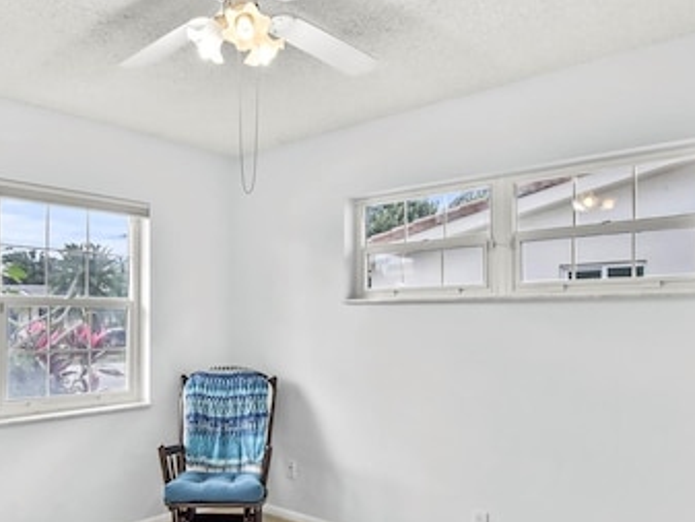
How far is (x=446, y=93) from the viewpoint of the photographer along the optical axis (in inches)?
133

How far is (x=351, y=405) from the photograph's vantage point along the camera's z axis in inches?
147

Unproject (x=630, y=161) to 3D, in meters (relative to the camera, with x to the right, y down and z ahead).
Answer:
(1.24, -0.43, 2.95)

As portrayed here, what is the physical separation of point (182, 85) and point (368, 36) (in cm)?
102

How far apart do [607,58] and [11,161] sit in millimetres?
2975

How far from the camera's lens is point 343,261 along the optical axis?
3857 millimetres

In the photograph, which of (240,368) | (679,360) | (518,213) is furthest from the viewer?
(240,368)

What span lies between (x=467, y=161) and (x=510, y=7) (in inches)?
39.8

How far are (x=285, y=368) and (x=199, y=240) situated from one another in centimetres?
106

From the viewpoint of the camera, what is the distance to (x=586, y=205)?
10.2 feet

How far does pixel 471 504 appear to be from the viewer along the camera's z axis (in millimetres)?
3210

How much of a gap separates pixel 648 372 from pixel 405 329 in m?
1.23

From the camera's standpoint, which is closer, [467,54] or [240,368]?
[467,54]

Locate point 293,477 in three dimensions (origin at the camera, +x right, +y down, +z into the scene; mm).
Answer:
(-358, 1426, 3993)

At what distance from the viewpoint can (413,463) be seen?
344cm

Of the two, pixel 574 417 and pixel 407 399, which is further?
pixel 407 399

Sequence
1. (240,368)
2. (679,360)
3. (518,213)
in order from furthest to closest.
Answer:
(240,368) → (518,213) → (679,360)

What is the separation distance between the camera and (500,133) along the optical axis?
330cm

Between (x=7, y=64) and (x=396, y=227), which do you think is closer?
(x=7, y=64)

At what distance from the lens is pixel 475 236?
3407 millimetres

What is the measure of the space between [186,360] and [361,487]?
142cm

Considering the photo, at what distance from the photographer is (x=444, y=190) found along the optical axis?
3513 mm

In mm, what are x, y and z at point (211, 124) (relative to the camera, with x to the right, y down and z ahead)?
(-830, -813, 3772)
